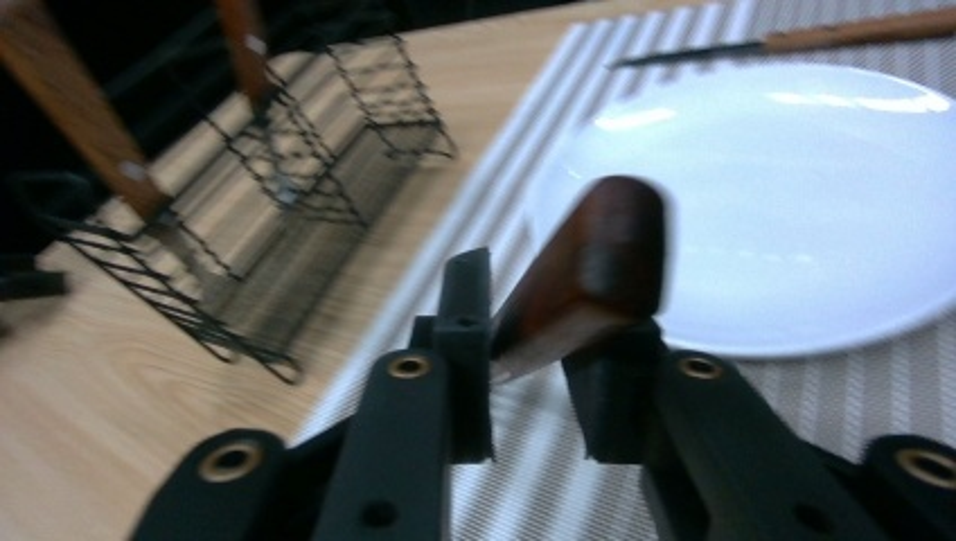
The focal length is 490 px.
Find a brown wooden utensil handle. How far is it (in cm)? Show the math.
Position in the image: (41, 61)
Endpoints: (56, 125), (102, 93)
Size in the image = √((102 - 56)² + (125 - 93)²) = 56 px
True size ≈ 1.7 cm
Depth = focal length · true size / size in the image = 490 · 1.7 / 56 = 14.9 cm
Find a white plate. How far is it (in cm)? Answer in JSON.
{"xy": [794, 156], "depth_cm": 25.5}
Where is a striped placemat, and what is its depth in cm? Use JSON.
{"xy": [855, 395], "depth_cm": 17.5}
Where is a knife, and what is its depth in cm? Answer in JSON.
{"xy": [925, 25], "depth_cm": 27.8}
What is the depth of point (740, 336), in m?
0.187
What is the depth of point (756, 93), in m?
0.285
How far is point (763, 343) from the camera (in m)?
0.181
